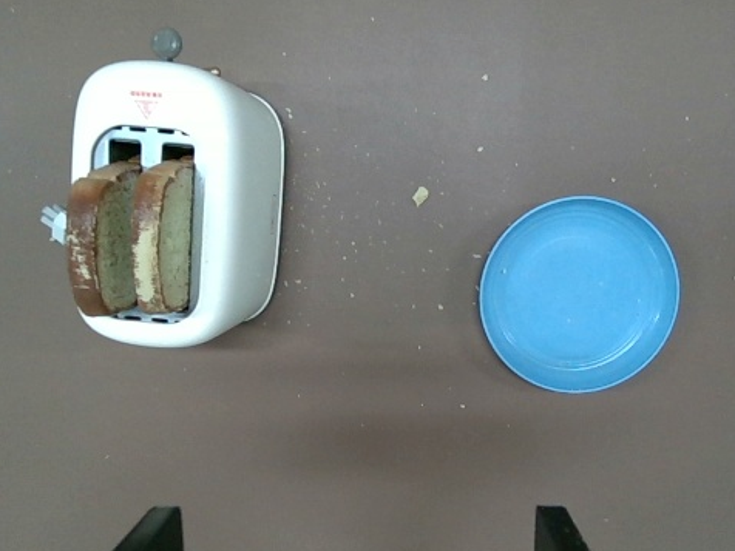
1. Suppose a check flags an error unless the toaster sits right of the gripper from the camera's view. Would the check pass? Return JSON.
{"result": "no"}
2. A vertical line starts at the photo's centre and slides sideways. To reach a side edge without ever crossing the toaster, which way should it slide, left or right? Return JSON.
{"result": "right"}
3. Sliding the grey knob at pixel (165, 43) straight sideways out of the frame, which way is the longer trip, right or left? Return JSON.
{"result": "right"}
